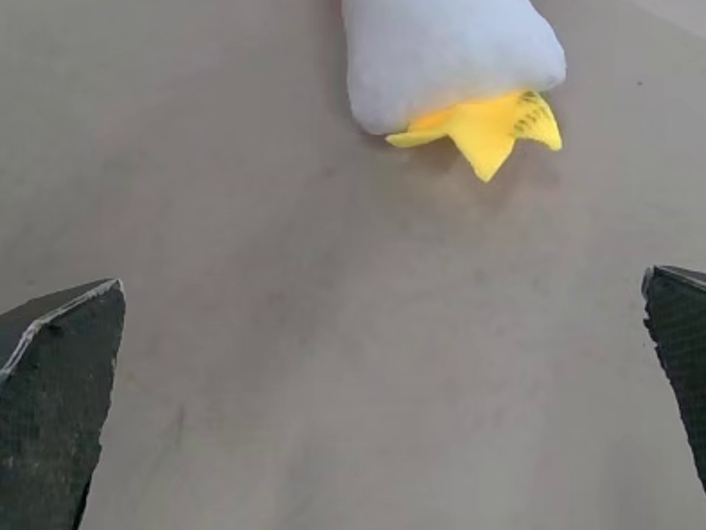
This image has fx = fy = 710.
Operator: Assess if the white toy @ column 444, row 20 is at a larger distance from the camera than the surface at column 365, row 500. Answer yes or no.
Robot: yes
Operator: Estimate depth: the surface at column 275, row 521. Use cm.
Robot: 18.1 cm
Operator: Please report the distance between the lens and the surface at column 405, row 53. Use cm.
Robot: 23.1 cm
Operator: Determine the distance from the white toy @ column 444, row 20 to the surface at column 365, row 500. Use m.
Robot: 0.151 m
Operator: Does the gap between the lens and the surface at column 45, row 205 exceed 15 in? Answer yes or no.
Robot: no
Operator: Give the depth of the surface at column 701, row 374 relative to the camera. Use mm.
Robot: 92 mm
